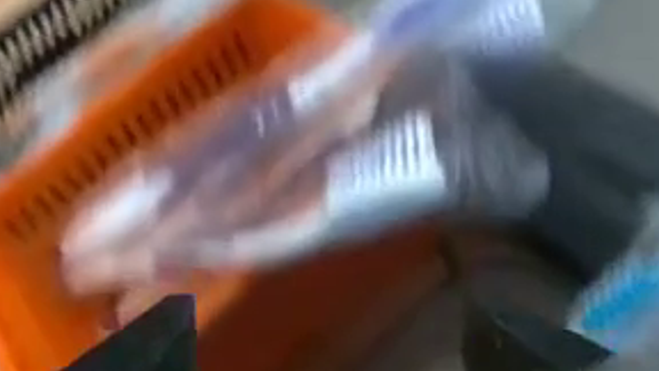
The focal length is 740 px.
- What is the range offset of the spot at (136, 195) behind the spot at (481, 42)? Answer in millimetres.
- Roughly 58 mm
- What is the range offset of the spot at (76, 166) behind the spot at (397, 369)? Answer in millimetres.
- Roughly 41 mm
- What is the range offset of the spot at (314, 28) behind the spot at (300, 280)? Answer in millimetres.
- Roughly 45 mm
